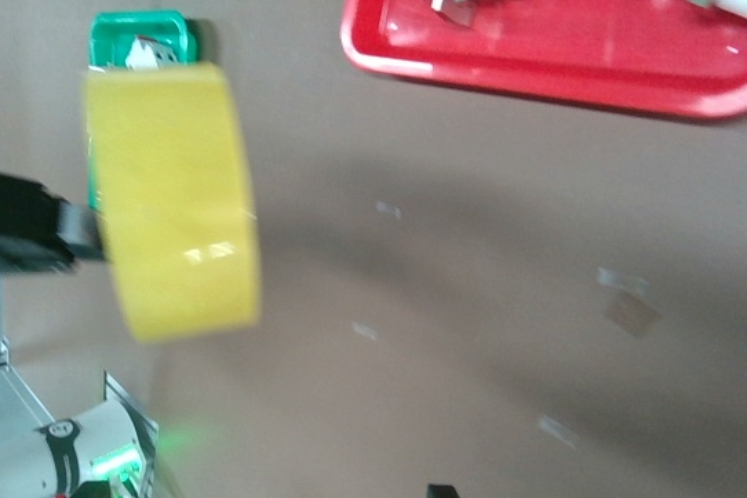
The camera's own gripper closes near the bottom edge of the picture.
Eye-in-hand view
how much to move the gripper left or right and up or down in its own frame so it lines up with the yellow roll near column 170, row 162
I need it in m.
Move the gripper 0.053 meters to the left and 0.114 meters up.
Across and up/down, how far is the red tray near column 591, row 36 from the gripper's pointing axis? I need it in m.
The sideways and vertical offset from the gripper's axis to the red tray near column 591, row 36 is 0.208 meters to the right and 0.218 meters up.
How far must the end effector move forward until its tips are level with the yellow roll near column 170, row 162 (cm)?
That'd be 9.7 centimeters.
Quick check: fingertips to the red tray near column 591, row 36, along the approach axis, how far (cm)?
About 22.7 centimeters, forward only.
